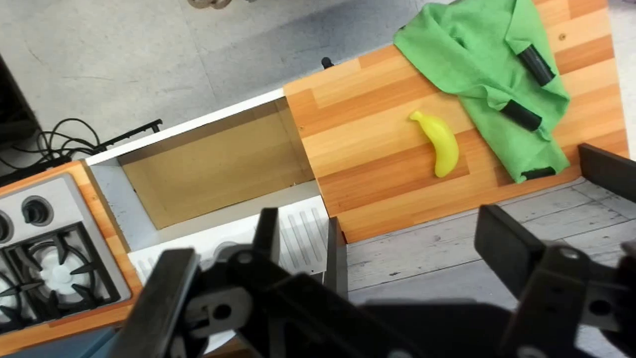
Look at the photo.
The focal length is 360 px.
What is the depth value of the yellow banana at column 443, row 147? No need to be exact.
46 cm
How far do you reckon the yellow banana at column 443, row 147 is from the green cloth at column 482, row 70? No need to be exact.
10 cm
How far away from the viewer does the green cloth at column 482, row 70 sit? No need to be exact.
43 cm
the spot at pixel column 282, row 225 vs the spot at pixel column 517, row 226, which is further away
the spot at pixel column 282, row 225
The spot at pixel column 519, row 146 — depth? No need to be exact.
45 cm
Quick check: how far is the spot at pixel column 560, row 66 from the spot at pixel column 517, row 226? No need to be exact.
41 cm
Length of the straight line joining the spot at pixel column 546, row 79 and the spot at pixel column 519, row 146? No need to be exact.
8 cm
